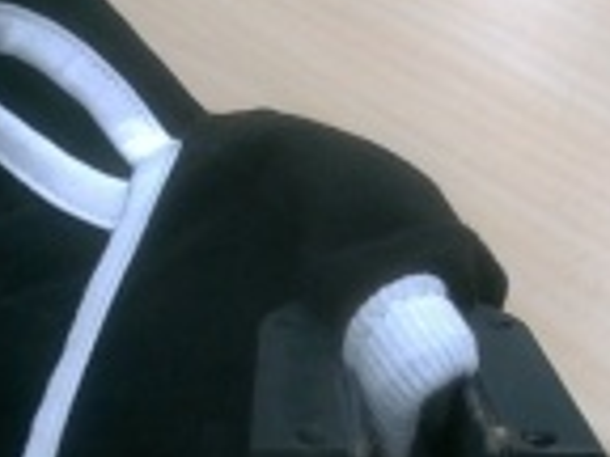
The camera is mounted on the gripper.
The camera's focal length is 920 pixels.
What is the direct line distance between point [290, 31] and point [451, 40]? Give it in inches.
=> 2.2 inches
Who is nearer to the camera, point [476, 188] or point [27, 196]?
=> point [27, 196]
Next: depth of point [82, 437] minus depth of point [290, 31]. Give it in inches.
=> -7.3 inches
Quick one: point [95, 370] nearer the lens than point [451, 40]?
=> yep
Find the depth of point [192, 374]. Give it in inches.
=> 5.4 inches
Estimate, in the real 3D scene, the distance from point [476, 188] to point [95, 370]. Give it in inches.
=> 5.8 inches
